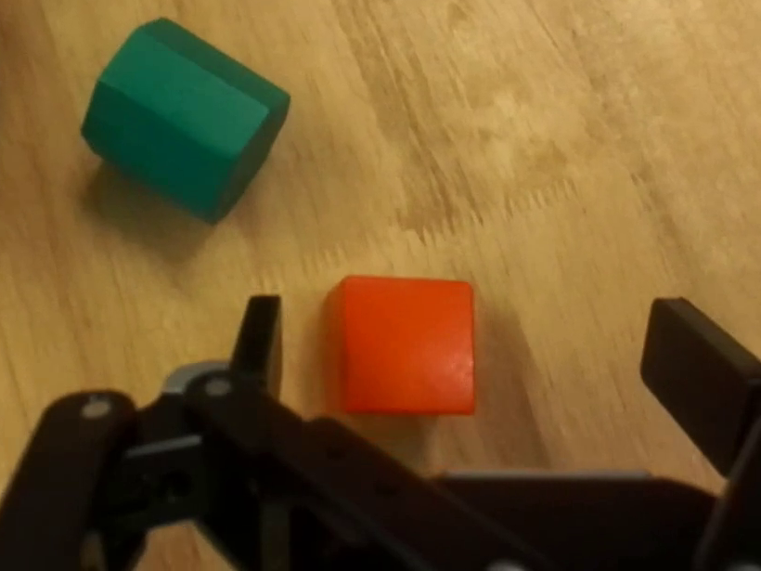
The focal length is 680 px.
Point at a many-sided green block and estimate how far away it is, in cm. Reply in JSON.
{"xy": [182, 117], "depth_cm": 15.6}
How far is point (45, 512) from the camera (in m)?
0.09
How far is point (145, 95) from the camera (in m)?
0.16
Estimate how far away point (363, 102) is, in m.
0.20
